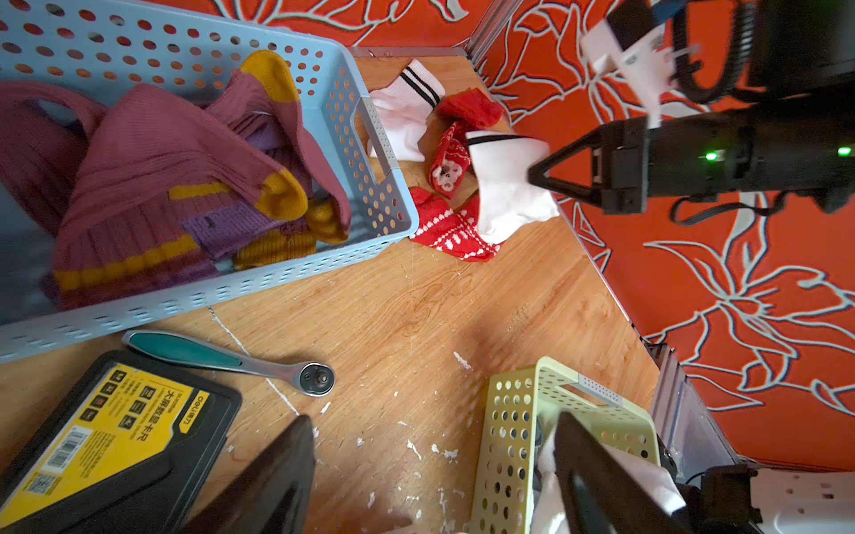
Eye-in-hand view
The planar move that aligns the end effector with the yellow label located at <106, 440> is 19.3 cm left and 8.2 cm down.
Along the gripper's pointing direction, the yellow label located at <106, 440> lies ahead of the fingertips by 5.1 cm.
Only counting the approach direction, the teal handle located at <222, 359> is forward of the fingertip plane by 11.1 cm.
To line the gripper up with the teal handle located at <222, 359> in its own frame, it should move 16.2 cm left and 8.2 cm down.
